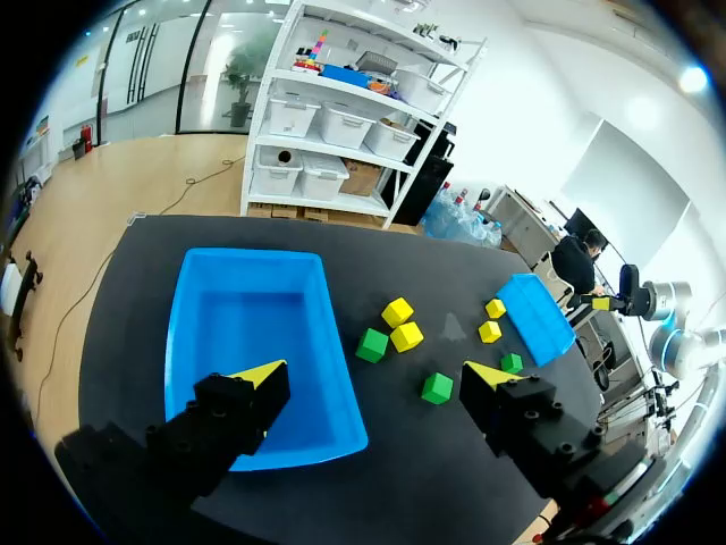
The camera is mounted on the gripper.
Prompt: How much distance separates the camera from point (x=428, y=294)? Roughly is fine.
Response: 44 centimetres

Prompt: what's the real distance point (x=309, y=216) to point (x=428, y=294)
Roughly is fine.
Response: 133 centimetres

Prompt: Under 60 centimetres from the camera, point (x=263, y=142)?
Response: no

